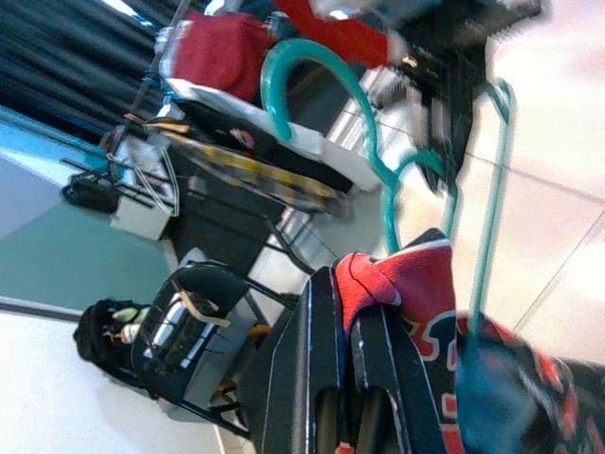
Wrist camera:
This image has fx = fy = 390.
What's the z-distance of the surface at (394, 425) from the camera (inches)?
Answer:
Around 2.5 inches.
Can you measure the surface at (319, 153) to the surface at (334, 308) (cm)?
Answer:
Around 117.8 centimetres.
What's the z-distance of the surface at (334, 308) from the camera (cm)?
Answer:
Around 8.1 centimetres.
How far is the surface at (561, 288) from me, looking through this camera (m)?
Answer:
Around 0.888 metres.
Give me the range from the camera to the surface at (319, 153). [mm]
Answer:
Around 1234 millimetres.
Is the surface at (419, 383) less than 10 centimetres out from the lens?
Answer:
Yes.
